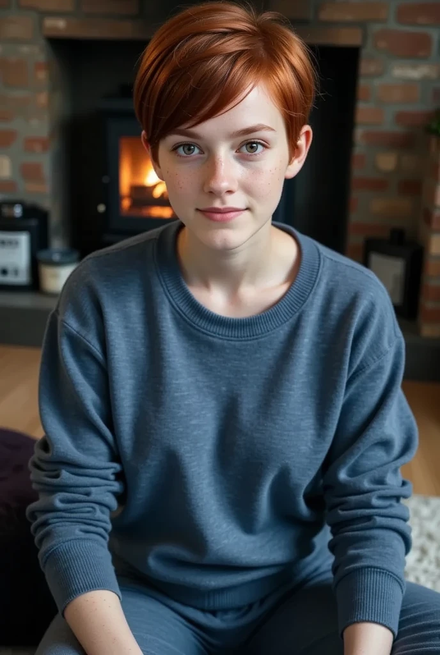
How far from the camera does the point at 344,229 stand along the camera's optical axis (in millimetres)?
3119

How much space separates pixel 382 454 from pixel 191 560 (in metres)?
0.29

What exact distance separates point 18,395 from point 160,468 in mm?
1515

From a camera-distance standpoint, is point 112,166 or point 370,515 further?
point 112,166

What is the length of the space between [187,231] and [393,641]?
0.59 m

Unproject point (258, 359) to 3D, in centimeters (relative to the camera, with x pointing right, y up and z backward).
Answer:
(5, -4, -108)

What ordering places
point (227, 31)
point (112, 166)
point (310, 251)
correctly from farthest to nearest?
point (112, 166), point (310, 251), point (227, 31)

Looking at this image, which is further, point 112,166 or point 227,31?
point 112,166

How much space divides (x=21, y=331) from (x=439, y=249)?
145 cm

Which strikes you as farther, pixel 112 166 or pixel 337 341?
pixel 112 166

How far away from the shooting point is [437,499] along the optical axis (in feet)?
6.40

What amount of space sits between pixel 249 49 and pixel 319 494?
0.61 meters

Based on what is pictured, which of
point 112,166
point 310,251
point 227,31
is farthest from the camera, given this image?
point 112,166

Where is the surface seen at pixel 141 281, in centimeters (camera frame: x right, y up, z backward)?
(-11, 6, -111)

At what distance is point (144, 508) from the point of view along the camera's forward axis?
1129mm

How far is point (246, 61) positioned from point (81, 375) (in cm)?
44

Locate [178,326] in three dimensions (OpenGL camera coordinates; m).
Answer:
(-0.05, 0.00, -1.08)

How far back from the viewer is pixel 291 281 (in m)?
1.12

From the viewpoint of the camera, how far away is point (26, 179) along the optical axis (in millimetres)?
3090

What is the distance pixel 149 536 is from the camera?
1147 millimetres

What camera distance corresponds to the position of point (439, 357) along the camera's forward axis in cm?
270

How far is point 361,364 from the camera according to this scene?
107 centimetres

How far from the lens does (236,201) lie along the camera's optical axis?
3.24ft
